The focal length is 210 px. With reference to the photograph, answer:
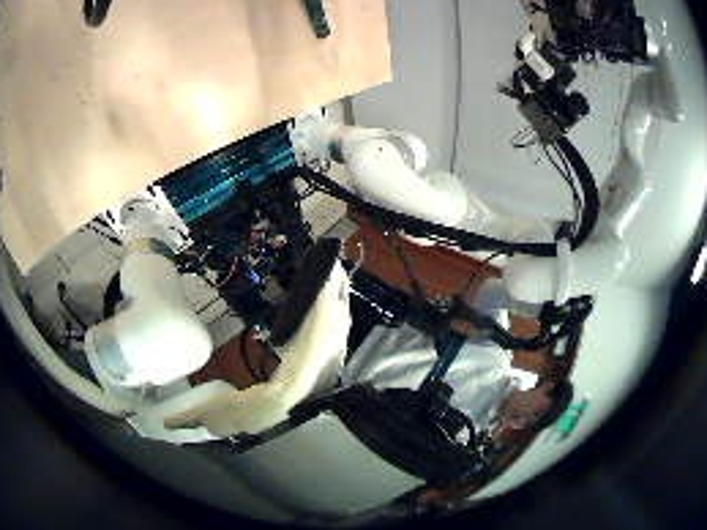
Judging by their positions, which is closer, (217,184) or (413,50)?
(217,184)

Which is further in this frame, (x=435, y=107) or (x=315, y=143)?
(x=435, y=107)

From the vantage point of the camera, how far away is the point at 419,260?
161.4 cm

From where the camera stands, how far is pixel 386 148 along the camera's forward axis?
280 millimetres

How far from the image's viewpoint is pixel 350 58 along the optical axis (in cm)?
34.9

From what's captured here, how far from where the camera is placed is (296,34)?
220 millimetres

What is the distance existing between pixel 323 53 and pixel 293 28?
0.336ft

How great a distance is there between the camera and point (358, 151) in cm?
28.3

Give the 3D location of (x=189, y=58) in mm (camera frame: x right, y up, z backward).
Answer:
(-271, 275, -147)

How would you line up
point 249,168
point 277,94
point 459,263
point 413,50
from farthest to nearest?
point 459,263, point 413,50, point 249,168, point 277,94

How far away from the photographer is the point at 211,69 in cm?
18.4

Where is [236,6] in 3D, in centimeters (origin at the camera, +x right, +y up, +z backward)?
(-21.1, 38.9, -11.7)

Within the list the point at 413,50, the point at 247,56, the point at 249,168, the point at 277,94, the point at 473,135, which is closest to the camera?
the point at 247,56

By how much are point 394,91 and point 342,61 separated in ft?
2.56

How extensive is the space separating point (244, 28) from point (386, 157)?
353mm

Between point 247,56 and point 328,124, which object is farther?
point 328,124

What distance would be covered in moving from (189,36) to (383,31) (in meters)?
0.60

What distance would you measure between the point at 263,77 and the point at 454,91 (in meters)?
0.99

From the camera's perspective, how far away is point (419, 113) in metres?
0.93

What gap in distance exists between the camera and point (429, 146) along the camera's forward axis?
1.08 metres

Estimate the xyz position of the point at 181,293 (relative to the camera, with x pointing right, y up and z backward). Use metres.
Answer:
(-0.217, -0.066, -0.240)

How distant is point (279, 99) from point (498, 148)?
1108mm

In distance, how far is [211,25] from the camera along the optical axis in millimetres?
124
